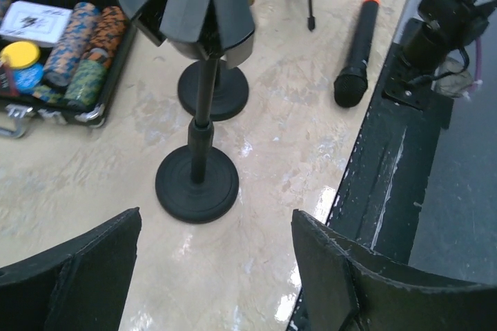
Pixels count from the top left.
If a vertical crop line were drawn between the black mic at pixel <350, 84> and the black stand pole at pixel <197, 177>, which side, right or left, should you keep to retain the black stand pole at pixel <197, 177>?
[a] left
[b] right
[a]
Which way could the black stand pole at pixel <197, 177> slide in the image and risk hitting the black mic at pixel <350, 84>, left or right?
[a] right
[b] left
[a]
Turn the image a quarter turn counterclockwise. Which of the black stand pole at pixel <197, 177> or the black mic at pixel <350, 84> would then be further left?
[a] the black mic
[b] the black stand pole
[a]
